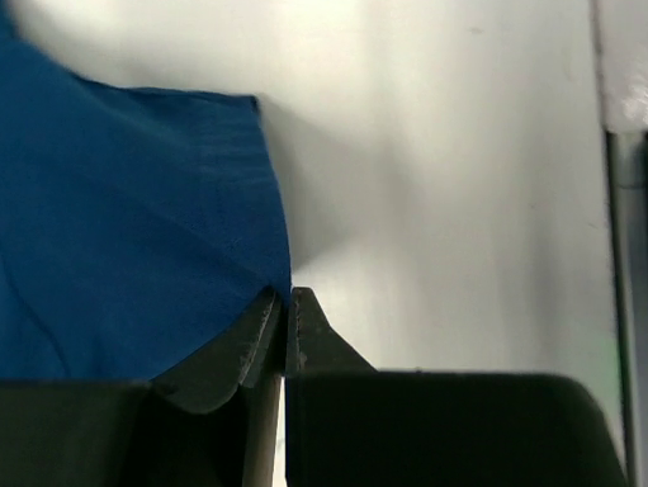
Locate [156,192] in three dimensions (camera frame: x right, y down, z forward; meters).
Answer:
(-0.067, -0.021, 0.196)

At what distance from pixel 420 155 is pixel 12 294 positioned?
0.619 feet

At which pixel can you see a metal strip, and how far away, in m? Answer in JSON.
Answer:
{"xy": [641, 311], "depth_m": 0.200}

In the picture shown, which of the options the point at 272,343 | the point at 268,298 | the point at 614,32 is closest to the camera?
the point at 272,343

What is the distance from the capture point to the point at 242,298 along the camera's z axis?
194mm

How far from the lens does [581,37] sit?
180 millimetres

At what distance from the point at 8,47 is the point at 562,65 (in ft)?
0.721

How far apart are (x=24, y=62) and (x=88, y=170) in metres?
0.052

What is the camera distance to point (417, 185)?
0.203 meters

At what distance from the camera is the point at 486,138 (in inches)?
7.64

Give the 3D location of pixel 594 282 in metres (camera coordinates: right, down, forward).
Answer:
(0.107, 0.015, 0.199)

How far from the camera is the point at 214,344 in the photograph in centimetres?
9.7

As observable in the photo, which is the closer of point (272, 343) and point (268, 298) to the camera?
point (272, 343)

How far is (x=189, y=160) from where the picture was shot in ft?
0.642

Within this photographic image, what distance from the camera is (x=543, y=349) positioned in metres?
0.208

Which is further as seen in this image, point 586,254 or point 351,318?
point 351,318

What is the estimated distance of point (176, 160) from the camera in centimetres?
19.5

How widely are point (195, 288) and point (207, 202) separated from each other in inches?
1.37
